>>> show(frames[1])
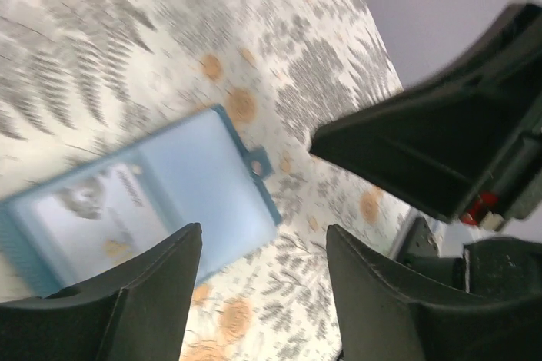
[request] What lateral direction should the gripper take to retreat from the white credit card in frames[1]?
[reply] Right
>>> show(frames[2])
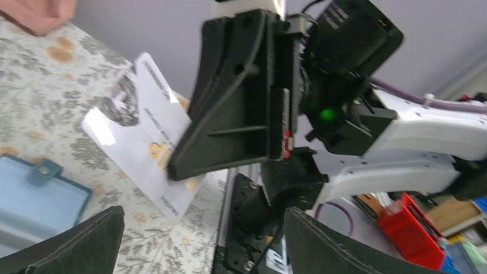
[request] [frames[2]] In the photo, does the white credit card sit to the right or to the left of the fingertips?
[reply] Left
